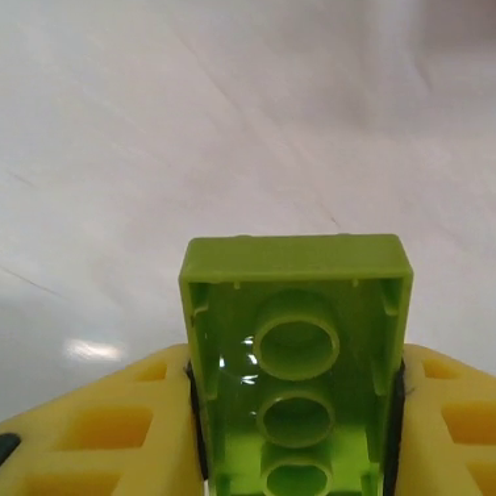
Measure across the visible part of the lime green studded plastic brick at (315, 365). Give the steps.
True span ≈ 3.0 cm
Opposite edges: (192, 365), (399, 365)
Span in pixels = 399 - 192 = 207 px
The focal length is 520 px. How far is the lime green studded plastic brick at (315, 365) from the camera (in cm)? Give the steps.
Distance = focal length × true span / span in pixels = 520 × 3.0 / 207 = 7.5 cm
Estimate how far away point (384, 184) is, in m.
0.20
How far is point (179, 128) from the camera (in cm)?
20.3
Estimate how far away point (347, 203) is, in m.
0.20
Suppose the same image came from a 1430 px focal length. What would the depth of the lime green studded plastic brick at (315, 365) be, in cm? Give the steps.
Distance = focal length × true span / span in pixels = 1430 × 3.0 / 207 = 20.7 cm
